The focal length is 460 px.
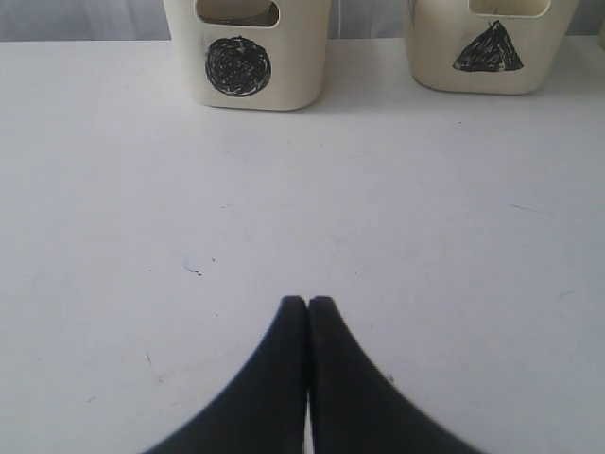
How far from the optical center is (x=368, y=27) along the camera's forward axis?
74.7 cm

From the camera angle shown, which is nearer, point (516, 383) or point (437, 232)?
point (516, 383)

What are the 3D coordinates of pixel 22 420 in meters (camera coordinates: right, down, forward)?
(-0.147, 0.113, 0.247)

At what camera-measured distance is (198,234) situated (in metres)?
0.36

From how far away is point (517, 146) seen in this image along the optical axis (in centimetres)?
46.1

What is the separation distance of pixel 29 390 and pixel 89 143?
26.0 cm

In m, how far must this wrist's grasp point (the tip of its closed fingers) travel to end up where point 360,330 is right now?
0.18

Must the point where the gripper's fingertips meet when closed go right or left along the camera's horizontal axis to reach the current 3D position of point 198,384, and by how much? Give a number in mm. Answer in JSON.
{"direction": "left", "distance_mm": 60}

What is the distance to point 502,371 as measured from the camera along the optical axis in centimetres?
27.2

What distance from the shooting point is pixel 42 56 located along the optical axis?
0.61 m

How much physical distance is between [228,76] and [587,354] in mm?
382

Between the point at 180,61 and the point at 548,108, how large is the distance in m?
0.40

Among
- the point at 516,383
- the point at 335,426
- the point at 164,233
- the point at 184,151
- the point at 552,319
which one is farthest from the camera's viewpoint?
the point at 184,151

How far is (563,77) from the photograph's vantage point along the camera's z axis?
1.913 feet

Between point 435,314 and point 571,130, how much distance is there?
0.995 ft

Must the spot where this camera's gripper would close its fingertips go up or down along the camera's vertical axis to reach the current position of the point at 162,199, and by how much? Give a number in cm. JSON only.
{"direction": "up", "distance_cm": 3.8}

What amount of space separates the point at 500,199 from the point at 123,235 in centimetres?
30.8

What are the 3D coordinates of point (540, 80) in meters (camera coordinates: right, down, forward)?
(0.262, -0.137, 0.515)

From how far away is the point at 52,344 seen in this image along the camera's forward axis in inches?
11.12

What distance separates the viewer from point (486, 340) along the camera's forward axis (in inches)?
11.32

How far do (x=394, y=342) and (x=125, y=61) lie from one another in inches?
19.99

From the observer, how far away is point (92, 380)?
265 millimetres

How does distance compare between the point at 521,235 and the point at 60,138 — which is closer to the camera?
the point at 521,235

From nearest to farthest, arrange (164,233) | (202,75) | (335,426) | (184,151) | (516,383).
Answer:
(335,426)
(516,383)
(164,233)
(184,151)
(202,75)

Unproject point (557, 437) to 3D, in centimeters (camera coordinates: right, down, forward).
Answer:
(13.3, 12.0, 24.4)

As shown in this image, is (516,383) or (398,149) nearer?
(516,383)

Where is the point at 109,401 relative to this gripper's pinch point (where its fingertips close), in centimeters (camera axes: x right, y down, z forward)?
(-10.6, 7.4, 13.6)
